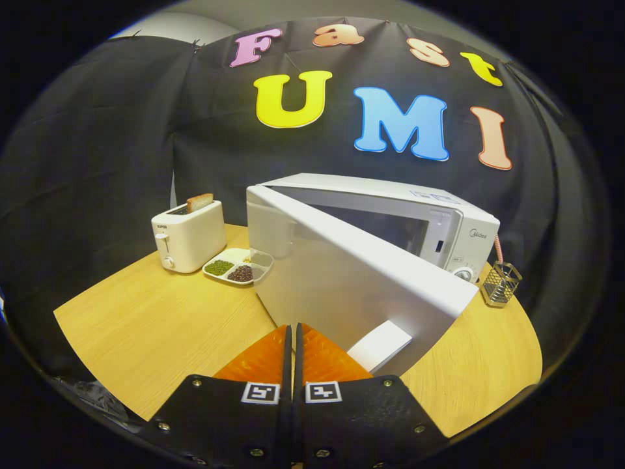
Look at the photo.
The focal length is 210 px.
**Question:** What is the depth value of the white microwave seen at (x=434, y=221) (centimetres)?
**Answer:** Approximately 28.4 cm.

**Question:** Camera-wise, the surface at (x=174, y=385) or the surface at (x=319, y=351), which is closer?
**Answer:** The surface at (x=319, y=351), it seems.

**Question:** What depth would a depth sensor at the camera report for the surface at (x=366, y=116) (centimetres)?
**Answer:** Maybe 63.1 cm.

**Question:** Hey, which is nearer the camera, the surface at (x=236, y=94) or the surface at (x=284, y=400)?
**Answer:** The surface at (x=284, y=400) is closer to the camera.

